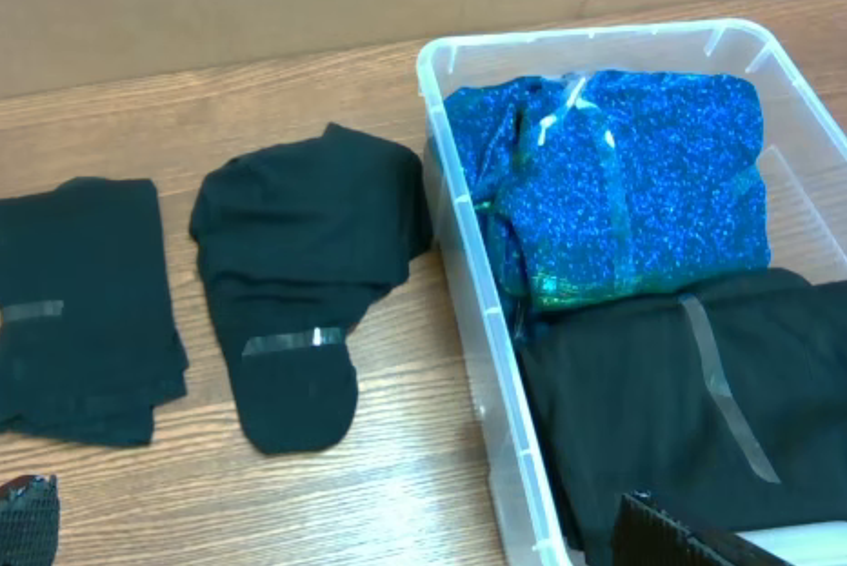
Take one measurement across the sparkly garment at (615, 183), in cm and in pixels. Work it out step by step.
True size ≈ 15.3 cm
Edges: (597, 74), (634, 293)
Size in the image = √((634 - 597)² + (293 - 74)²) = 222 px
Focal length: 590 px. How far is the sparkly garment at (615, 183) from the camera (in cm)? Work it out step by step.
Distance = focal length × true size / size in the image = 590 × 15.3 / 222 = 40.7 cm
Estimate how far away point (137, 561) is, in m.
0.391
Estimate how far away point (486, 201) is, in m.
0.400
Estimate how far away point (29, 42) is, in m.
0.561
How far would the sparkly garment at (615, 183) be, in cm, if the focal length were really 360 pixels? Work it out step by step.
Distance = focal length × true size / size in the image = 360 × 15.3 / 222 = 24.8 cm
